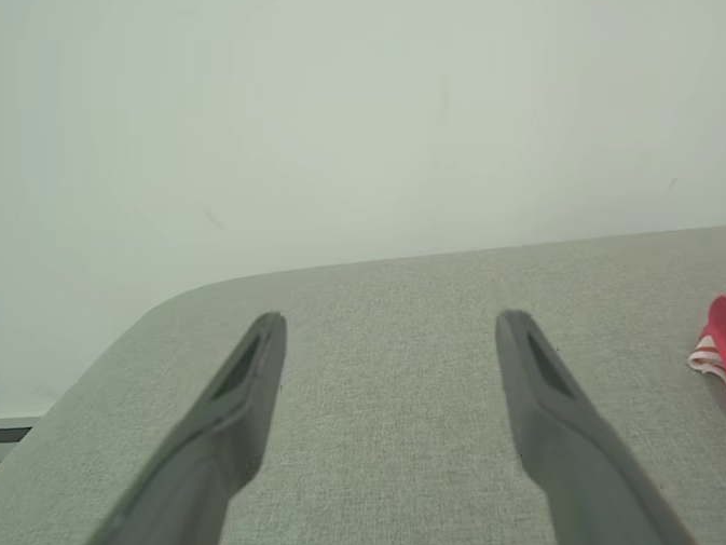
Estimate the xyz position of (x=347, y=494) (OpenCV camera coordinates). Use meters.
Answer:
(-0.007, 0.113, 0.261)

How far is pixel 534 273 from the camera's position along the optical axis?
0.44 meters

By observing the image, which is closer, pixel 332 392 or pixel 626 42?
pixel 332 392

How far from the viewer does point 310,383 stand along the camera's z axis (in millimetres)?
348

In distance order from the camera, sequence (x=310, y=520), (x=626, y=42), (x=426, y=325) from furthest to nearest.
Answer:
(x=626, y=42), (x=426, y=325), (x=310, y=520)

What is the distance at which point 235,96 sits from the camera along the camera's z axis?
2.157 ft

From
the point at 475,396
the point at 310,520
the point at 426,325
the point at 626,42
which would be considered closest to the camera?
the point at 310,520

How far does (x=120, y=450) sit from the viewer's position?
13.03 inches

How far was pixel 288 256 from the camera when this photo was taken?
72.7cm

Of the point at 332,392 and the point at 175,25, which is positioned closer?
the point at 332,392

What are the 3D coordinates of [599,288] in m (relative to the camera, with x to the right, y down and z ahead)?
(0.180, 0.012, 0.392)

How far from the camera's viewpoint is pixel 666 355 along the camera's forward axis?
1.000 ft

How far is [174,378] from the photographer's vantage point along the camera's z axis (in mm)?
398

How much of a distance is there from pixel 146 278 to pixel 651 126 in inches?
27.23

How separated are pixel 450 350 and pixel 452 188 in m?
0.36

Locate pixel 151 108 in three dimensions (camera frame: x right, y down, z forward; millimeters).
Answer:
(-259, -202, 675)

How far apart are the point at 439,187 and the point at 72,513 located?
1.715 ft

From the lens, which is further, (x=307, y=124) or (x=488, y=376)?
(x=307, y=124)

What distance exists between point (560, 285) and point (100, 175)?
1.980ft

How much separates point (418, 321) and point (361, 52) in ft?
1.22

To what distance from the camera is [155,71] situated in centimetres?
65.8

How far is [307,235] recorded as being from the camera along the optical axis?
71.4 centimetres

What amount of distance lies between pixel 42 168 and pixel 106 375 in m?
0.42
